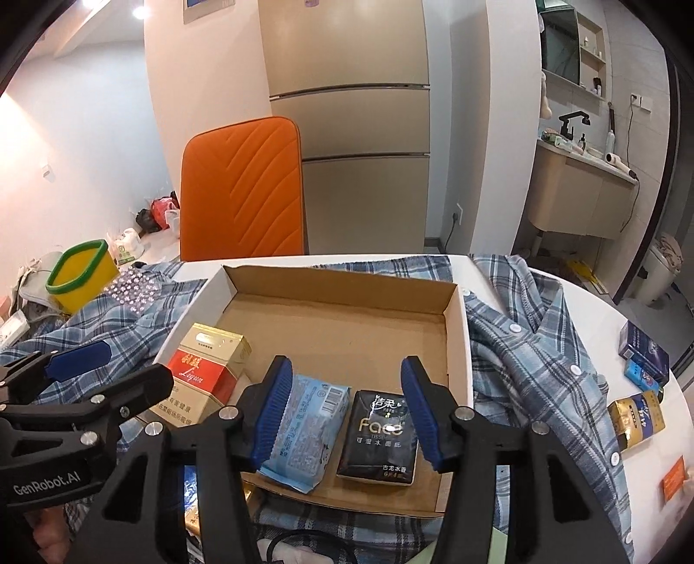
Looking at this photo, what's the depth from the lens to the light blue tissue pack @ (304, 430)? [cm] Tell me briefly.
Roughly 15.4 cm.
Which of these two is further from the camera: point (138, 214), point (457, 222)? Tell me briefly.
I'd go with point (138, 214).
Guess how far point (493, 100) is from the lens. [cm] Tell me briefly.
The camera is 67.0 cm from point (493, 100).
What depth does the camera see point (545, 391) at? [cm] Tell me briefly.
Point (545, 391) sits about 14.6 cm away.
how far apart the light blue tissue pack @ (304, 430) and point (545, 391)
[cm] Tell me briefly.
Somewhere around 17.5 cm.
